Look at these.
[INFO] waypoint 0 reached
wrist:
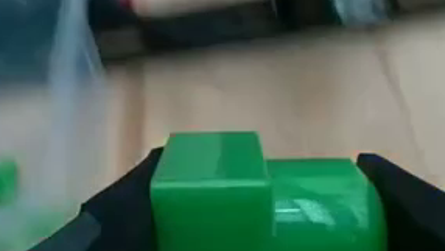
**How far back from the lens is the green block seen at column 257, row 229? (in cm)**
Roughly 7.5 cm

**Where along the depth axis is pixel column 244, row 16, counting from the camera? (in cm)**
Roughly 54.7 cm

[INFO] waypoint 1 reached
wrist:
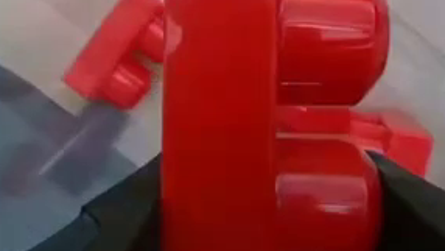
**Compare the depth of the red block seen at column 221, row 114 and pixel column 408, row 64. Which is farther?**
Pixel column 408, row 64

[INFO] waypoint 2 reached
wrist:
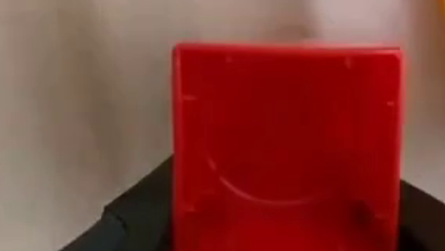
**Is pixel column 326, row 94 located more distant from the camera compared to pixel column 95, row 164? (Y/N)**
N

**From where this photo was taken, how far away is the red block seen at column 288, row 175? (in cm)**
Roughly 7.6 cm

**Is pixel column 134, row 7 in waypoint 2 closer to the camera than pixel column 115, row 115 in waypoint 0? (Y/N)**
Y

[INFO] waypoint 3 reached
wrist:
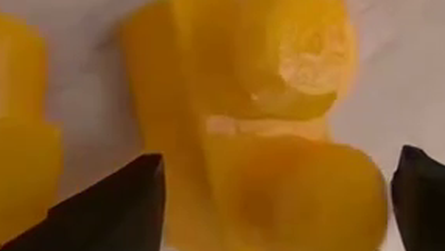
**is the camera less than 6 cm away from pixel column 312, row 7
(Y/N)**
N

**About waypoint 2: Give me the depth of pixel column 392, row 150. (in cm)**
Roughly 7.2 cm

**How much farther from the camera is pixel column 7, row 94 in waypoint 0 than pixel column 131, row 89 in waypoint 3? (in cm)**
41.1 cm

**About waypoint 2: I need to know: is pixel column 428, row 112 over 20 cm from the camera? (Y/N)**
N

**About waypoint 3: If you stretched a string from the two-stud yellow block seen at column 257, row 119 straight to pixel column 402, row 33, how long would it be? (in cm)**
Roughly 10.3 cm

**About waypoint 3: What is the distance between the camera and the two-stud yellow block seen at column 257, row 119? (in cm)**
Roughly 10.0 cm

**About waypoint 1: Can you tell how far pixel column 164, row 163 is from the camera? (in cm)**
Roughly 8.3 cm

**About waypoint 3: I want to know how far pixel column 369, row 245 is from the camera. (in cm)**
Roughly 9.3 cm

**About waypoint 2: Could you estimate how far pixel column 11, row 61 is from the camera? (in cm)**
Roughly 12.2 cm

